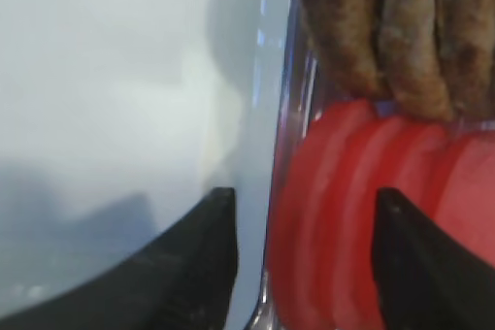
To center on the patties at (451, 5), the arm must translate right.
In the photo, the thin round red tomato slices at (488, 199) is found to the right of the gripper.
The remaining forward travel before the fingers are even with the patties at (451, 5) is 3.2 cm.
Pointing the TCP at the patties at (451, 5) means moving it in the image up.
